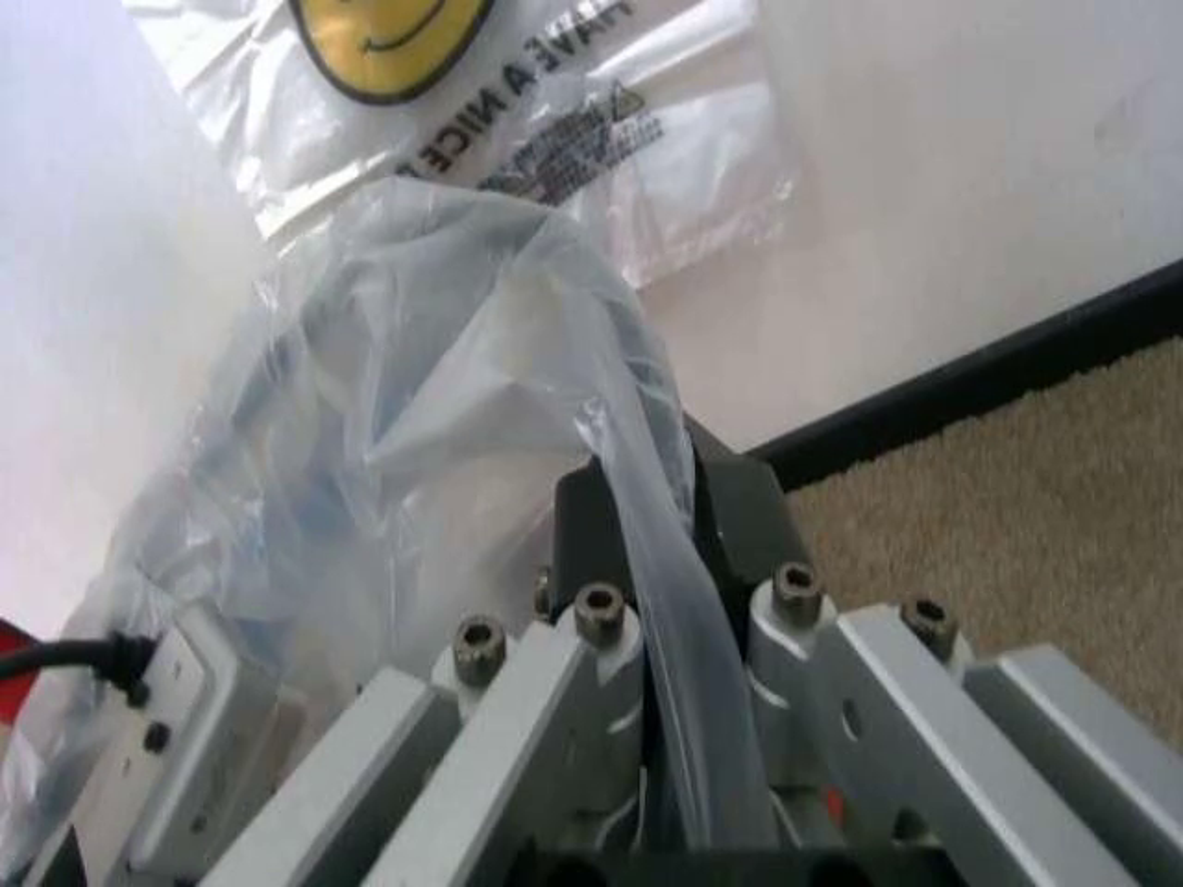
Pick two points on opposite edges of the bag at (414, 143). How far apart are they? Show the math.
Real size ≈ 33.3 cm
Opposite edges: (213, 143), (782, 143)
Apparent size = 782 − 213 = 569 px
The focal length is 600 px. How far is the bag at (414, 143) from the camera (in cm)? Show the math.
Depth = focal length × real size / apparent size = 600 × 33.3 / 569 = 35.1 cm
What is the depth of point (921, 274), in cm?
41.5
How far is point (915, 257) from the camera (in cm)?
40.8
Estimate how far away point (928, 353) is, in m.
0.451
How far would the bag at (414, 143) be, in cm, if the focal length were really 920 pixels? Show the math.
Depth = focal length × real size / apparent size = 920 × 33.3 / 569 = 53.8 cm
